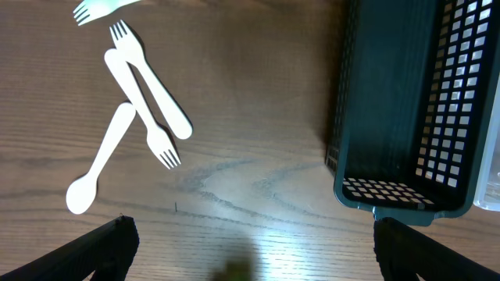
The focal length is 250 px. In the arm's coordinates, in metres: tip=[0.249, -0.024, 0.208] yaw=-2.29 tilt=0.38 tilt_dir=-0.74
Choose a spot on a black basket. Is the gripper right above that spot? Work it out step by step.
Black basket: at (420, 59)
Spot straight below the gripper: (250, 154)
Offset right in the picture ≈ 0.203 m
Offset up in the picture ≈ 0.116 m
Picture right, in the arm's axes = (cos(yaw), sin(yaw)) = (cos(-2.29), sin(-2.29)) = (-0.659, -0.752)
Picture up, in the arm's axes = (-sin(yaw), cos(yaw)) = (0.752, -0.659)
Move = offset right × picture right + offset up × picture up = 0.203 × (-0.659, -0.752) + 0.116 × (0.752, -0.659) = (-0.047, -0.229) m
Goal = tip + move = (0.249, -0.024) + (-0.047, -0.229) = (0.202, -0.253) m
Distance to move = √((-0.047)² + (-0.229)²) = 0.234 m
Lined up (within 0.02 m)? 0.234 ≥ 0.02, so no
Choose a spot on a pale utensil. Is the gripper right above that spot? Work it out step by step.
Pale utensil: at (127, 44)
Spot straight below the gripper: (250, 154)
Offset right in the picture ≈ -0.148 m
Offset up in the picture ≈ 0.132 m
Picture right, in the arm's axes = (cos(yaw), sin(yaw)) = (cos(-2.29), sin(-2.29)) = (-0.659, -0.752)
Picture up, in the arm's axes = (-sin(yaw), cos(yaw)) = (0.752, -0.659)
Move = offset right × picture right + offset up × picture up = -0.148 × (-0.659, -0.752) + 0.132 × (0.752, -0.659) = (0.197, 0.024) m
Goal = tip + move = (0.249, -0.024) + (0.197, 0.024) = (0.446, 0.000) m
Distance to move = √(0.197² + 0.024²) = 0.198 m
Lined up (within 0.02 m)? 0.198 ≥ 0.02, so no
